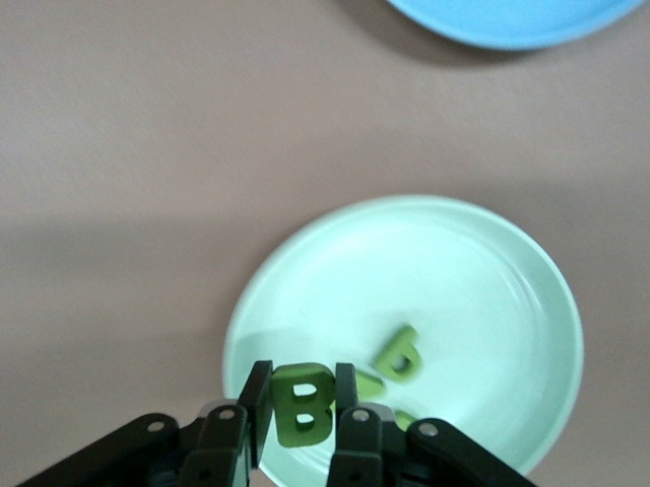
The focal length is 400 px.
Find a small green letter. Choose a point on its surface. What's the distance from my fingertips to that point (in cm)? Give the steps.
Where the fingertips would meet: at (303, 396), depth ≈ 16.4 cm
Small green letter: at (301, 386), depth ≈ 15.0 cm
Forward = object depth - fingertip depth = 15.0 - 16.4 = -1.4 cm
Right of the fingertips ≈ 0.0 cm
Down from the fingertips ≈ -1.0 cm
Distance = sqrt(forward^2 + right^2 + down^2) = sqrt((-1.4)^2 + 0.0^2 + (-1.0)^2) = 1.7 cm
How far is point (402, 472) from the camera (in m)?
0.107
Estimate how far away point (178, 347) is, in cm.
23.4
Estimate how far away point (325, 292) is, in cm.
22.1
